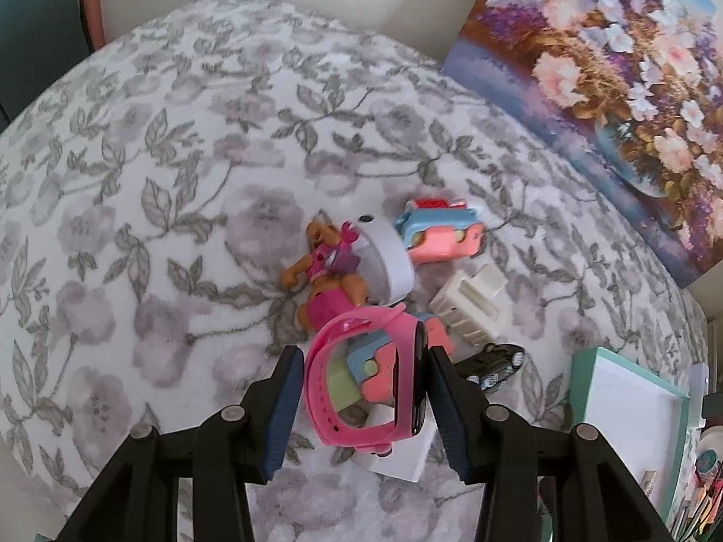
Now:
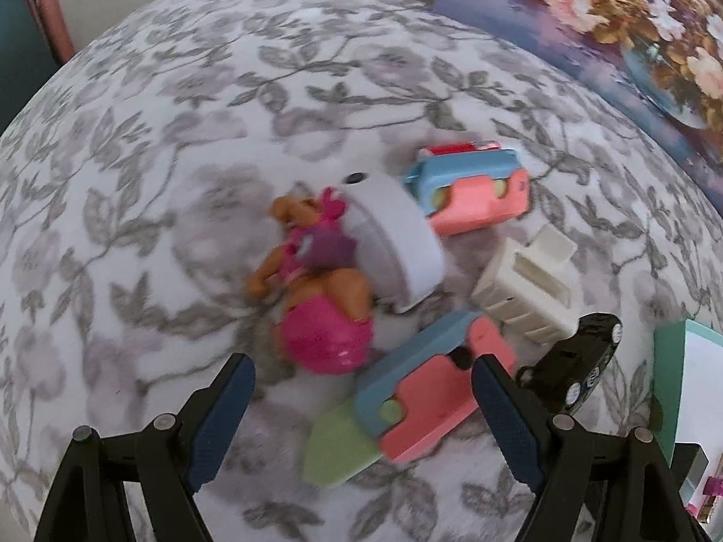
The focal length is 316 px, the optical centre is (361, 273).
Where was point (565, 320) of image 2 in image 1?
[493, 331]
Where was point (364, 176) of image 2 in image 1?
[371, 218]
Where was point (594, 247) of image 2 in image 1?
[527, 284]
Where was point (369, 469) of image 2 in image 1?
[350, 410]
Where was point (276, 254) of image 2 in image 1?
[307, 259]
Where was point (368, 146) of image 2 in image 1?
[373, 191]
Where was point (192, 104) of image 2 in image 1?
[241, 127]
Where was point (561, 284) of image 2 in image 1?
[494, 307]
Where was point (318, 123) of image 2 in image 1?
[338, 166]
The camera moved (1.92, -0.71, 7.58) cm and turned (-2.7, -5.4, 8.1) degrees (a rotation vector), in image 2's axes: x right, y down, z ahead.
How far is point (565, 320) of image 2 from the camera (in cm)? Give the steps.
In image 1: (493, 331)
Lens distortion: too large to triangulate
Depth ≈ 12.1 cm
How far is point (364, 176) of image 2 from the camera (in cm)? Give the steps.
In image 1: (371, 218)
Lens distortion: small
Without the rotation = (371, 218) rotated by (2.7, 5.4, -8.1) degrees = (392, 199)
Disparity in x = 392 - 364 = 28 px
Pixels from centre = 392 - 361 = 31 px
Depth = (focal length * move right - pixels from centre * move ahead) / disparity = (316 * 1.92 - 31 * 7.58) / 28 = (606.72 - 234.98) / 28 = 371.74 / 28 = 13.3 cm
